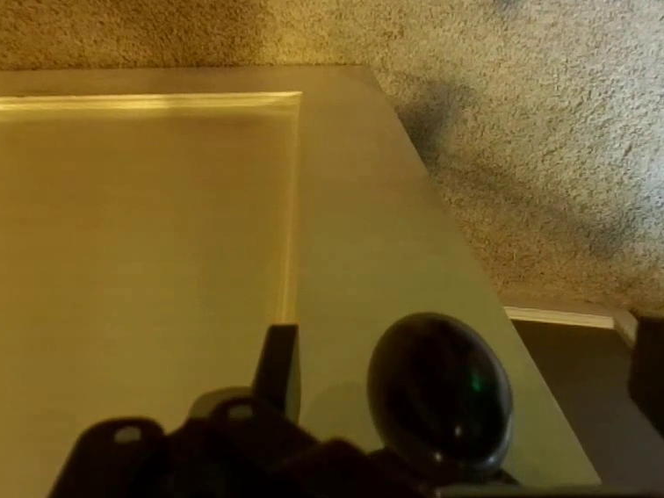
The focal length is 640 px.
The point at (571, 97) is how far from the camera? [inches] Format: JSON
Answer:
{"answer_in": 41.1}
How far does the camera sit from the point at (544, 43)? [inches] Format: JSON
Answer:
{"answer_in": 39.8}
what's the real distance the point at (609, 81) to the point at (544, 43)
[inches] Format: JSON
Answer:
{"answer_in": 5.0}
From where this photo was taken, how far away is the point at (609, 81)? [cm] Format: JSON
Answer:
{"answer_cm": 103.4}
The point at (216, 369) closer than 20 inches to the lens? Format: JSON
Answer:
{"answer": true}
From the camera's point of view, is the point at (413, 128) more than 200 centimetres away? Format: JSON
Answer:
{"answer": false}
